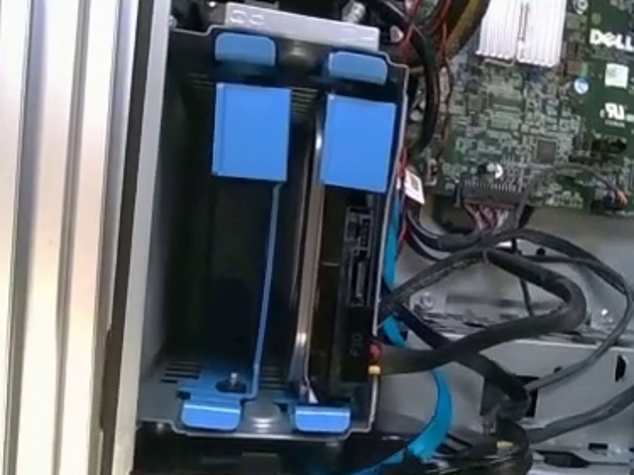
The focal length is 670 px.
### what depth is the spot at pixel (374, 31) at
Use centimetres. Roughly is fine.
Roughly 20 centimetres from the viewpoint.

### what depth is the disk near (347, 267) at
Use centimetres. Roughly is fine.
Roughly 20 centimetres from the viewpoint.

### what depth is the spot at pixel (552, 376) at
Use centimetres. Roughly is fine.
Roughly 26 centimetres from the viewpoint.

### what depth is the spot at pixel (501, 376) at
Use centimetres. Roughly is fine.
Roughly 25 centimetres from the viewpoint.

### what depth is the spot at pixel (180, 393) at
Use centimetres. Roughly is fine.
Roughly 22 centimetres from the viewpoint.

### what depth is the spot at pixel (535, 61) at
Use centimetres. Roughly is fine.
Roughly 34 centimetres from the viewpoint.

